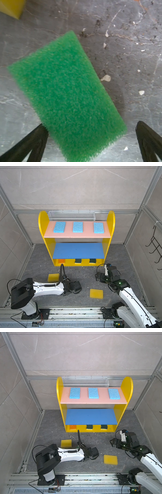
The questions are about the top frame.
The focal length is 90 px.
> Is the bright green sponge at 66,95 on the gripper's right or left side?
left
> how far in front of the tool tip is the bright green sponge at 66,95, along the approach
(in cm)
1.2 cm
